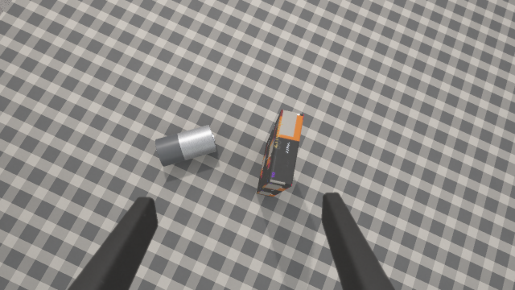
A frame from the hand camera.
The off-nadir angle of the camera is 14°.
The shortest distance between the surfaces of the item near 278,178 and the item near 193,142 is 0.045m.
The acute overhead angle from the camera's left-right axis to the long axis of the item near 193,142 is 18°.
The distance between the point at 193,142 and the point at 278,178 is 0.106m.
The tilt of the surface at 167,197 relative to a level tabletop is 0°.
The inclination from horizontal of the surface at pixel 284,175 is 0°.
